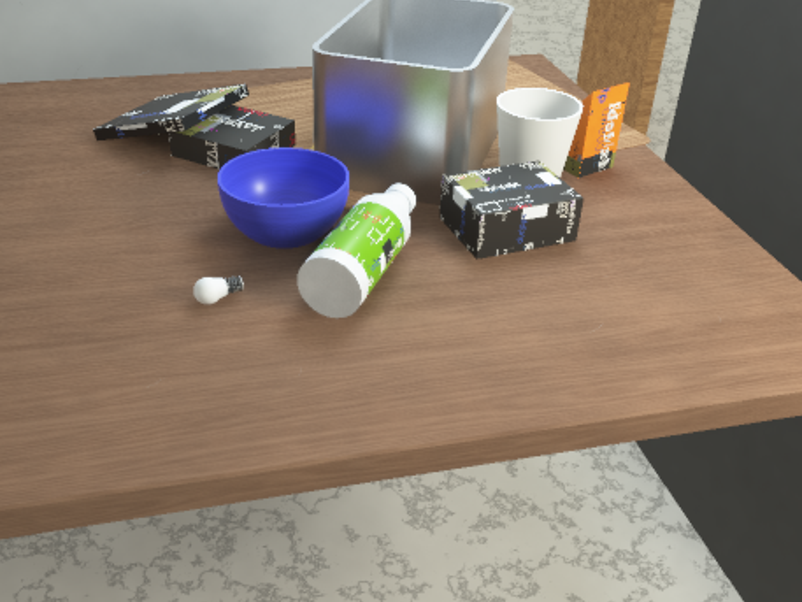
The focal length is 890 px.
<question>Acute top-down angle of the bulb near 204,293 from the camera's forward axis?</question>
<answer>61°.</answer>
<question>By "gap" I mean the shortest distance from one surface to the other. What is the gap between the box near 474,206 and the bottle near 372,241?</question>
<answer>0.030 meters.</answer>
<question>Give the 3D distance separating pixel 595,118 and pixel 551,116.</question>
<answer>0.044 meters.</answer>
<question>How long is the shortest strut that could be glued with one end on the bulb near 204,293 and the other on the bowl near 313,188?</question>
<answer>0.054 meters.</answer>
